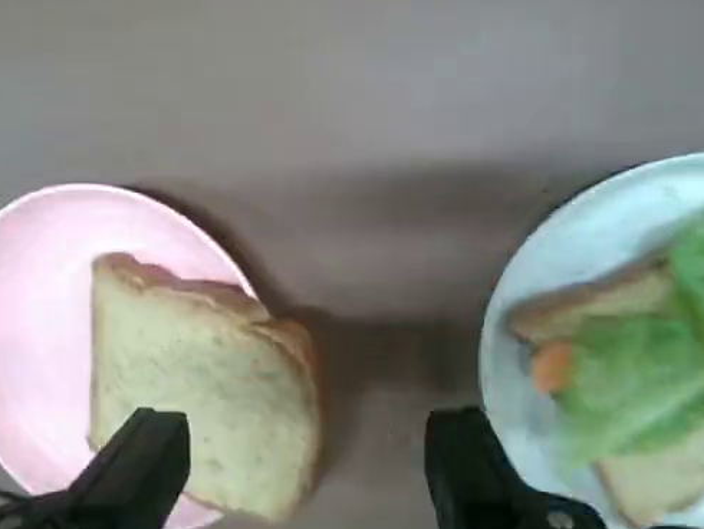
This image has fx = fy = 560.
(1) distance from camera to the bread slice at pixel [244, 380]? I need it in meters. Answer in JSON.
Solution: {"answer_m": 0.254}
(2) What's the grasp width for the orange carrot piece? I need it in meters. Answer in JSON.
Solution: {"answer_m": 0.017}
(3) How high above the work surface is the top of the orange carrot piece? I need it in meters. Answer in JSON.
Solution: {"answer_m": 0.036}
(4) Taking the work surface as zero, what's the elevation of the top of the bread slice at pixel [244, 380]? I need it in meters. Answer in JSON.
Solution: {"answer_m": 0.055}
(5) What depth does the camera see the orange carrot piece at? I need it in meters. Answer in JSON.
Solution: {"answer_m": 0.241}
